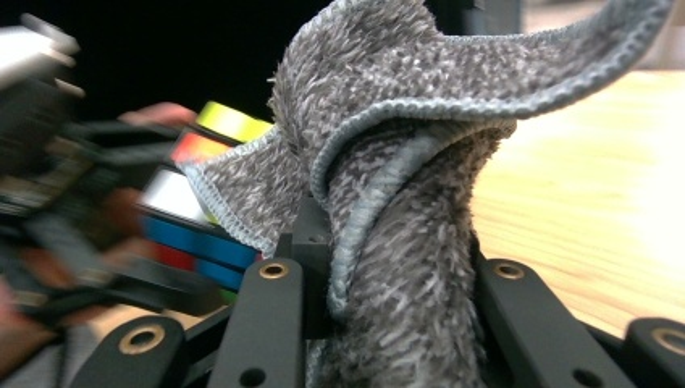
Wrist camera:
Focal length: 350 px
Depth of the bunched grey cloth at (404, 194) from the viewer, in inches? around 2.9 in
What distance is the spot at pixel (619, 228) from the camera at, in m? around 0.265 m
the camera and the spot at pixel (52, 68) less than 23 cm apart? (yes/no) yes
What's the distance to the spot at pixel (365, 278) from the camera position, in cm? around 7.1 cm
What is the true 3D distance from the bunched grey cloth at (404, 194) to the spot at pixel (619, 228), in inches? around 10.9 in
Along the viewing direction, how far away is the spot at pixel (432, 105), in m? around 0.067 m
